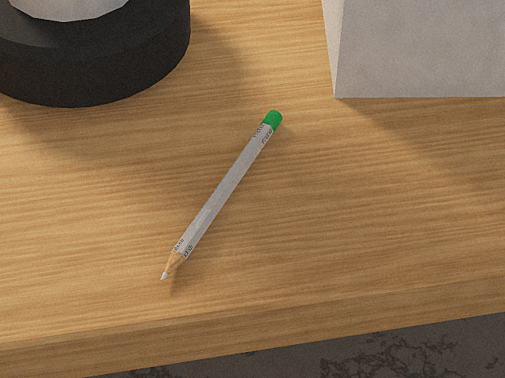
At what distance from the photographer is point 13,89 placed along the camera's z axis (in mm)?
445

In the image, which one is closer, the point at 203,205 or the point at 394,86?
the point at 203,205

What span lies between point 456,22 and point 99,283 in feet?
0.625

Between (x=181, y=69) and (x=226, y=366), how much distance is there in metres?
0.848

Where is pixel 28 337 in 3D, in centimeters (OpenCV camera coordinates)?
(-8.3, 5.5, 36.4)

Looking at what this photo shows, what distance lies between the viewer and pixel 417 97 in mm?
461

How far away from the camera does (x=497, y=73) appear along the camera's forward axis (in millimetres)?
452

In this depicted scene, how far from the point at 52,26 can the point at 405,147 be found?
166mm

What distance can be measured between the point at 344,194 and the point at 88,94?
0.124 m

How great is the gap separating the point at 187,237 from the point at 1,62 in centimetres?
12.2

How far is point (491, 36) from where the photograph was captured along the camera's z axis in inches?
17.16

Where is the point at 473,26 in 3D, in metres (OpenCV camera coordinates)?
(0.097, -0.072, 0.431)

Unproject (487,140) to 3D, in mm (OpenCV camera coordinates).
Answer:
(105, -22, 441)

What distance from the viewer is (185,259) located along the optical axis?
0.386 metres

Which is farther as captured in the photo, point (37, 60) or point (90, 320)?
point (37, 60)

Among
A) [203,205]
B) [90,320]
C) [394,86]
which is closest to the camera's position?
[90,320]

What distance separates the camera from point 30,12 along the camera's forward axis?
440mm

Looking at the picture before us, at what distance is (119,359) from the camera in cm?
38.1

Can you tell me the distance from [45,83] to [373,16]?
147 mm

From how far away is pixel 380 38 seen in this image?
0.435 metres

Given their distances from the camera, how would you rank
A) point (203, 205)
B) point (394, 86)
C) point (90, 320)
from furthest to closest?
point (394, 86) > point (203, 205) > point (90, 320)

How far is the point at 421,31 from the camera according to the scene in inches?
17.02
